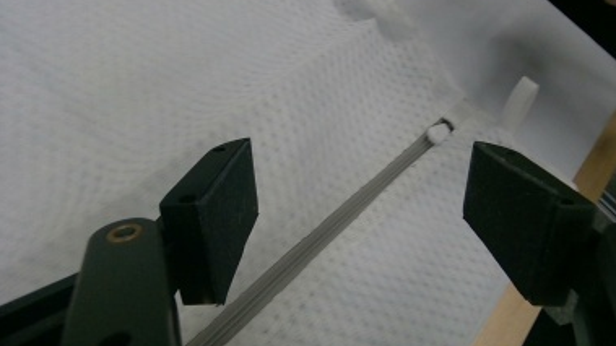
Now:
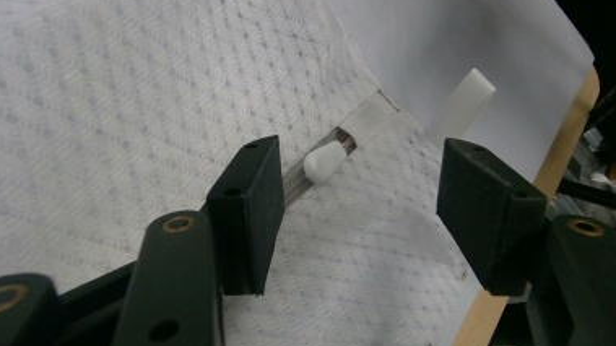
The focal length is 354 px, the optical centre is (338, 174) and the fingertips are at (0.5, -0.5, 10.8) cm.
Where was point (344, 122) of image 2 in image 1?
[446, 115]
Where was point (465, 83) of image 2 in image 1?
[519, 86]
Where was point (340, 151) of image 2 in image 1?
[446, 130]
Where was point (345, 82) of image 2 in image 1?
[445, 93]
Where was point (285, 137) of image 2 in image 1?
[415, 120]
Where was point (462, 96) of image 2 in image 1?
[518, 94]
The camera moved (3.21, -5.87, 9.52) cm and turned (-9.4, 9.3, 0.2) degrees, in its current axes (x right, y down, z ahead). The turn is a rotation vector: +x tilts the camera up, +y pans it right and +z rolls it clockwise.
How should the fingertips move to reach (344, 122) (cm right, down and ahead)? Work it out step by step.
Match in image 1: (446, 115)
Lens distortion: small
Without the rotation = (446, 115) rotated by (9.4, -9.3, -0.2) degrees = (388, 56)
Parallax in y = 56 - 122 = -66 px
Pixels from centre = 56 - 174 = -118 px
Depth = (focal length * move down - pixels from centre * move ahead) / parallax = (354 * (-5.87) - (-118) * 9.52) / (-66) = (-2077.98 - (-1123.36)) / (-66) = -954.62 / (-66) = 14.5 cm
Right of the camera = (x - centre x) * depth / focal length = (344 - 338) * 14.5 / 354 = 0.2 cm
Down from the camera = (y - centre y) * depth / focal length = (122 - 174) * 14.5 / 354 = -2.1 cm
Offset = (right, down, depth) - fingertips = (0.2, -2.1, 14.5) - (0.5, -0.5, 10.8) = (-0.3, -1.6, 3.7) cm
Between the fingers? no
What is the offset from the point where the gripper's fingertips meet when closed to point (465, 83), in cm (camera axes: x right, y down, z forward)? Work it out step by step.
Match in image 1: (519, 86)
Lens distortion: small
Without the rotation = (519, 86) rotated by (9.4, -9.3, -0.2) degrees = (459, 29)
Parallax in y = 29 - 83 = -54 px
Pixels from centre = 29 - 174 = -145 px
Depth = (focal length * move down - pixels from centre * move ahead) / parallax = (354 * (-5.87) - (-145) * 9.52) / (-54) = (-2077.98 - (-1380.4)) / (-54) = -697.58 / (-54) = 12.9 cm
Right of the camera = (x - centre x) * depth / focal length = (465 - 338) * 12.9 / 354 = 4.6 cm
Down from the camera = (y - centre y) * depth / focal length = (83 - 174) * 12.9 / 354 = -3.3 cm
Offset = (right, down, depth) - fingertips = (4.6, -3.3, 12.9) - (0.5, -0.5, 10.8) = (4.1, -2.8, 2.1) cm
Between the fingers? no
